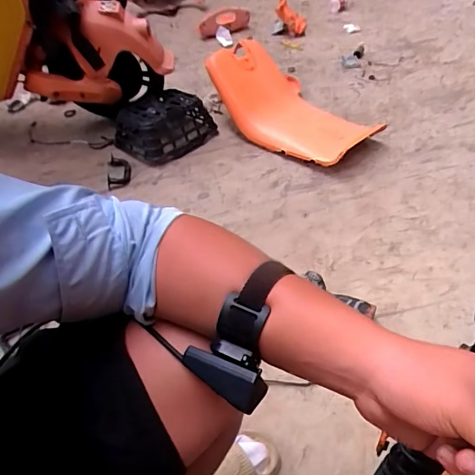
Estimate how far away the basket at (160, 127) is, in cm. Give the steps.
Edges: (116, 147), (203, 103)
True span ≈ 35.5 cm
Span in pixels = √((203 − 116)² + (147 − 103)²) = 97 px
Focal length ≈ 420 px
Distance from the camera = focal length × true span / span in pixels = 420 × 35.5 / 97 = 153.7 cm
